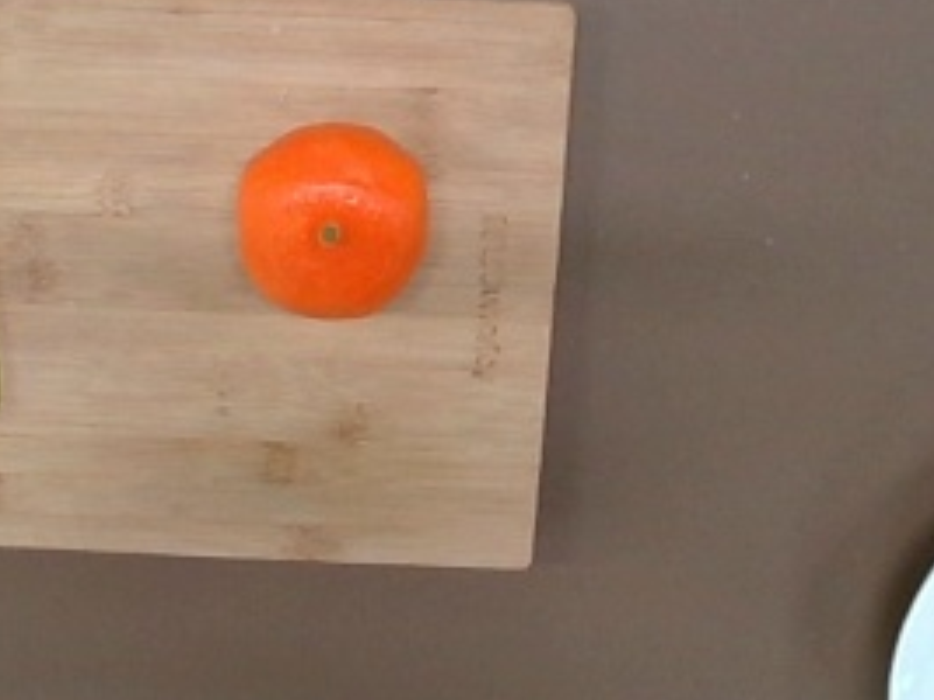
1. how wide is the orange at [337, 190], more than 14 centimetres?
No.
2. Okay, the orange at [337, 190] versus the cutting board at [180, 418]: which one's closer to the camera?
The orange.
